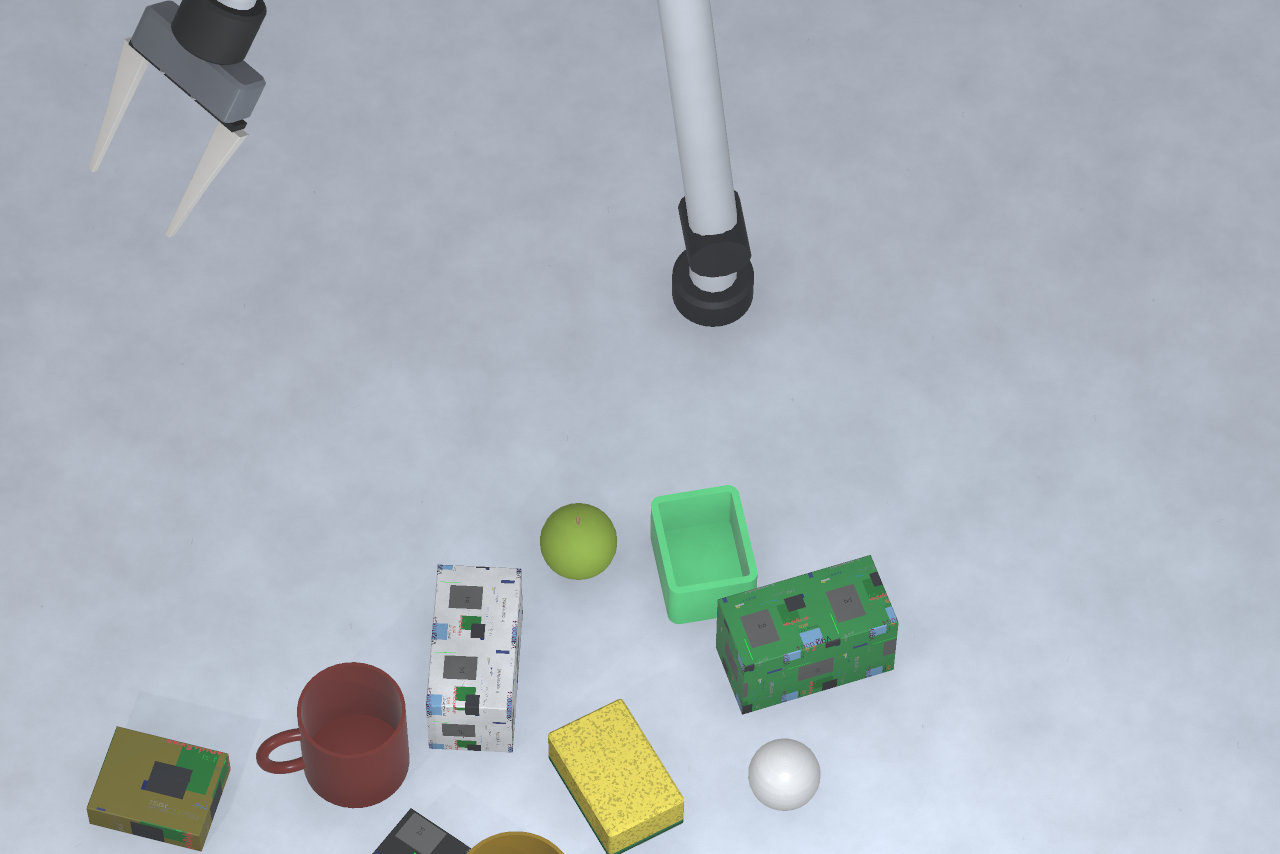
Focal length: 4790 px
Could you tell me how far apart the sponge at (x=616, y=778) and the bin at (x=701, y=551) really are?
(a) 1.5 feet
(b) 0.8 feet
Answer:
(b) 0.8 feet
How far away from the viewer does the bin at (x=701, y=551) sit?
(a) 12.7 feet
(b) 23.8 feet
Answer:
(a) 12.7 feet
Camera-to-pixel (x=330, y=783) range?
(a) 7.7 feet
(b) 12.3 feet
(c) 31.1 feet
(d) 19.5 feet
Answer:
(b) 12.3 feet
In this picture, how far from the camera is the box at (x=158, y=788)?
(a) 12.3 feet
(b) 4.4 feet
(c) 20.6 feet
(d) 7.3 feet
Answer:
(a) 12.3 feet
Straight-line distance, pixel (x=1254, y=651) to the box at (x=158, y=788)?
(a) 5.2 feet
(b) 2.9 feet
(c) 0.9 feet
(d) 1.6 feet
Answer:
(b) 2.9 feet
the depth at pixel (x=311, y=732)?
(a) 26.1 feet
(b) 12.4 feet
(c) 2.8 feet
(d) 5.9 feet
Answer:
(b) 12.4 feet
